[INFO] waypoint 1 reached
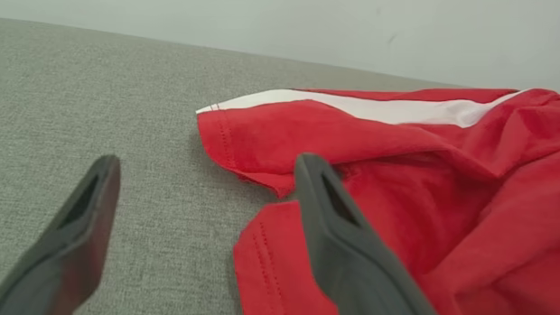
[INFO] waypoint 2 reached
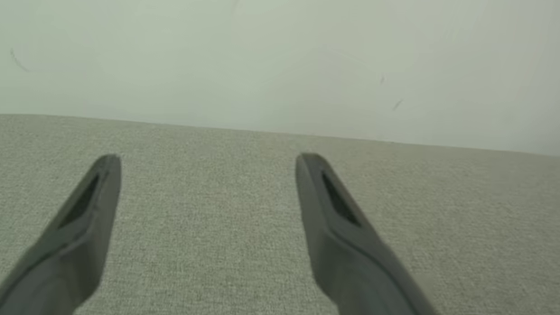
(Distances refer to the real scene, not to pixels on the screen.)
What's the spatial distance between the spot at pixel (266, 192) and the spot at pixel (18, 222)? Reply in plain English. About 186 mm, straight-line.
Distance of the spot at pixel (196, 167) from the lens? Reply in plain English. I'd say 378 mm.
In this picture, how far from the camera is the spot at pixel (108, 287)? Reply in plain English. 241 mm or so.
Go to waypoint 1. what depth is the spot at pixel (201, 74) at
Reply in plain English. Around 371 mm.
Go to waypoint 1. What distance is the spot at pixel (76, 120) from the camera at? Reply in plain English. The camera is 269 mm from the spot at pixel (76, 120).
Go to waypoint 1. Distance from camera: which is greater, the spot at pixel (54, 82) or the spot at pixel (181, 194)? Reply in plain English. The spot at pixel (54, 82) lies farther out.
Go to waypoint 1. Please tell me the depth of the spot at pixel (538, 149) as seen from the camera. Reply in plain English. It's 299 mm away.
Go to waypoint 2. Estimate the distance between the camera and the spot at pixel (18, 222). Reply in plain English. 273 mm or so.
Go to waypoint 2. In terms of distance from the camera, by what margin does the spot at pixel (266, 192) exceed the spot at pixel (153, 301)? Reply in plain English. by 118 mm
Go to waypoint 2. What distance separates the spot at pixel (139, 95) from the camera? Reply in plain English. Approximately 606 mm.
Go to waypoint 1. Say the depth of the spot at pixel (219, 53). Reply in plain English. Maybe 426 mm.
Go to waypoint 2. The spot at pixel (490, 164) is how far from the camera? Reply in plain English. 513 mm, roughly.
